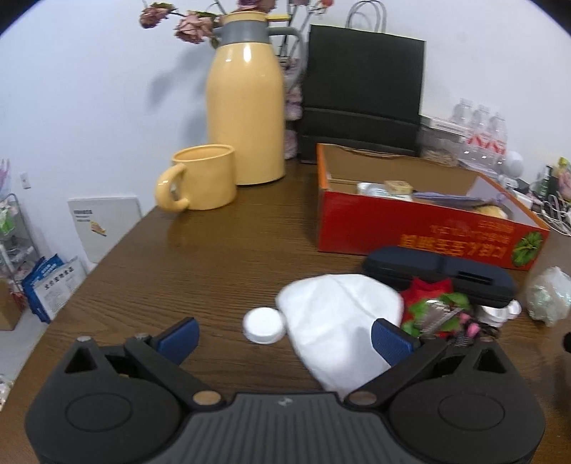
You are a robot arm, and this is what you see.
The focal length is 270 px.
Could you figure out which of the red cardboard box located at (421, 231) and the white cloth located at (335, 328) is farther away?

red cardboard box

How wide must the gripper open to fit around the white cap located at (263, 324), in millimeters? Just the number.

33

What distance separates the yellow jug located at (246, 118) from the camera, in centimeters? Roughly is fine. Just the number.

38

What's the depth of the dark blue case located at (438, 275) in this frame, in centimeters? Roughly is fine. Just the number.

18

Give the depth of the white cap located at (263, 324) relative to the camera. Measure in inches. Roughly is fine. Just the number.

8

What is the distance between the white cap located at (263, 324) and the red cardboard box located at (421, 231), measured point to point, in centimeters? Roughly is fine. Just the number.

19

